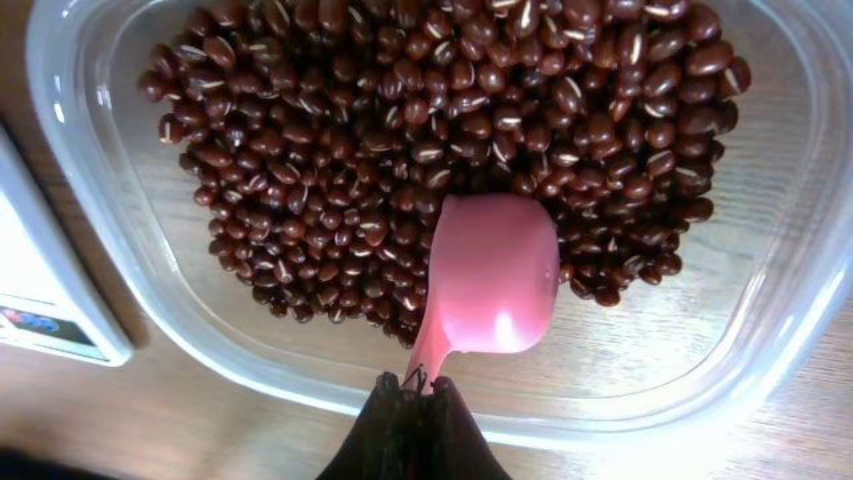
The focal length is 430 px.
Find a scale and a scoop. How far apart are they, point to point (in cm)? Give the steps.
Scale: pixel (57, 320), depth ≈ 25.0 cm
Scoop: pixel (493, 255), depth ≈ 10.4 cm
Gap across the image ≈ 23.4 cm
Depth gap = 25.0 - 10.4 = 14.6 cm
Distance = sqrt(gap across the image^2 + depth gap^2) = sqrt(23.4^2 + 14.6^2) = 27.6 cm
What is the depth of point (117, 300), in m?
0.257
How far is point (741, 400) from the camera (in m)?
0.092
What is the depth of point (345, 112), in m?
0.109
